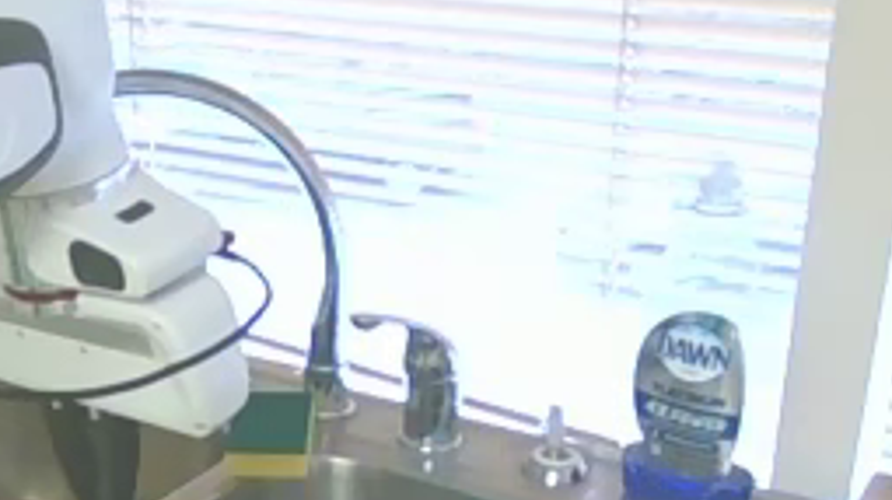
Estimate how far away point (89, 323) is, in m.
0.69
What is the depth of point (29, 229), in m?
0.64
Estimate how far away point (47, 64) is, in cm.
58.4
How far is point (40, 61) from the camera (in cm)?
57.8
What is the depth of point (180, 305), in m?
0.65
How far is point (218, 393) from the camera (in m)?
0.67
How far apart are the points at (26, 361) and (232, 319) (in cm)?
12.8
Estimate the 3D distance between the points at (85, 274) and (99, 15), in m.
0.12
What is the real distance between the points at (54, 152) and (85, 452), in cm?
20.1
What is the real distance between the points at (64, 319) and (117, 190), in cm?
7.7
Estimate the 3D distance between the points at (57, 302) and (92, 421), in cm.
7.9
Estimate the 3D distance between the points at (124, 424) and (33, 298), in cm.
9.4
